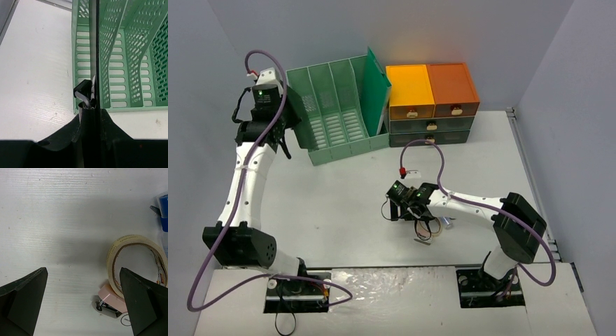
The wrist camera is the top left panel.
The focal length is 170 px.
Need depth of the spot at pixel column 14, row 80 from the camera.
The camera's distance to the spot at pixel column 14, row 80 comes out to 18.0 in.
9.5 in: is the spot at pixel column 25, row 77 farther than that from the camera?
Yes
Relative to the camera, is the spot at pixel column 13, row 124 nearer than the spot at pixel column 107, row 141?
No
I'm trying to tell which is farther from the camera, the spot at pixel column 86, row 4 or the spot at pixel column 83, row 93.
Between the spot at pixel column 86, row 4 and the spot at pixel column 83, row 93, the one lying at greater depth is the spot at pixel column 86, row 4.
